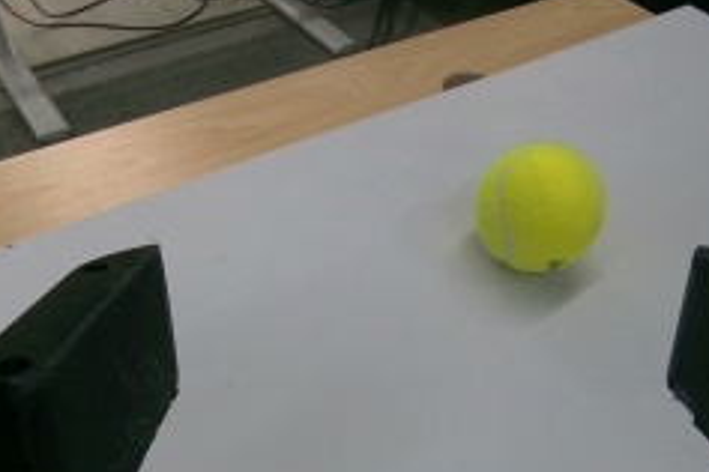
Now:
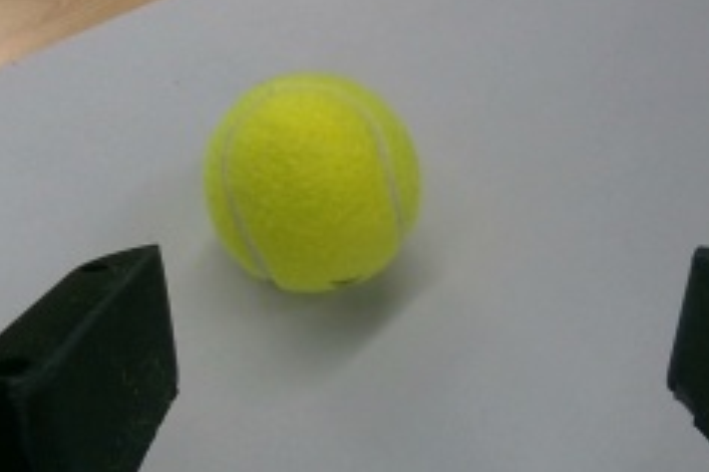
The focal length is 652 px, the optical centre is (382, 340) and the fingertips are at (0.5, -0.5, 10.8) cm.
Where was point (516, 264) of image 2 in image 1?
[656, 275]
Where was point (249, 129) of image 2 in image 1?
[518, 167]
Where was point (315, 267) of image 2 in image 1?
[545, 248]
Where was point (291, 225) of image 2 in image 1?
[538, 220]
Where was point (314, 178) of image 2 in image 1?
[555, 195]
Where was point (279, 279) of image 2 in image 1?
[516, 258]
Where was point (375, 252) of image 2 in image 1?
[579, 245]
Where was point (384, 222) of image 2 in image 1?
[587, 226]
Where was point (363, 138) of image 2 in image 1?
[582, 177]
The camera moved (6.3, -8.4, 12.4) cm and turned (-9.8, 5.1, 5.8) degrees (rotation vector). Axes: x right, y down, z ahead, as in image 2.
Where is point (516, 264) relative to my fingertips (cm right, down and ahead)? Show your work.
Match in image 1: (656, 275)
Lens distortion: small
With the camera's turn undone = (656, 275) rotated by (9.8, -5.1, -5.8) degrees = (585, 138)
Parallax in y = 138 − 264 = -126 px
Pixels from centre = 138 − 340 = -202 px
Depth = (focal length × move down − pixels from centre × move ahead) ÷ parallax = (652 × (-8.4) − (-202) × 12.4) ÷ (-126) = (-5476.8 − (-2504.8)) ÷ (-126) = -2972 ÷ (-126) = 23.6 cm
Right of the camera = (x − centre x) × depth ÷ focal length = (516 − 382) × 23.6 ÷ 652 = 4.9 cm
Down from the camera = (y − centre y) × depth ÷ focal length = (264 − 340) × 23.6 ÷ 652 = -2.8 cm
From the fingertips = (right, down, depth) − fingertips = (4.9, -2.8, 23.6) − (0.5, -0.5, 10.8) = (4.4, -2.3, 12.8) cm
Between the fingers? no
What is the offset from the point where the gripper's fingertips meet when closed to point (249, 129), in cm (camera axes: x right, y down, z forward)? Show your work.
Match in image 1: (518, 167)
Lens distortion: small
With the camera's turn undone = (518, 167) rotated by (9.8, -5.1, -5.8) degrees = (440, 33)
Parallax in x = 440 − 249 = 191 px
Pixels from centre = 440 − 382 = 58 px
Depth = (focal length × move right − pixels from centre × move ahead) ÷ parallax = (652 × 6.3 − 58 × 12.4) ÷ 191 = (4107.6 − 719.2) ÷ 191 = 3388.4 ÷ 191 = 17.7 cm
Right of the camera = (x − centre x) × depth ÷ focal length = (249 − 382) × 17.7 ÷ 652 = -3.6 cm
Down from the camera = (y − centre y) × depth ÷ focal length = (129 − 340) × 17.7 ÷ 652 = -5.7 cm
From the fingertips = (right, down, depth) − fingertips = (-3.6, -5.7, 17.7) − (0.5, -0.5, 10.8) = (-4.1, -5.2, 6.9) cm
Between the fingers? no
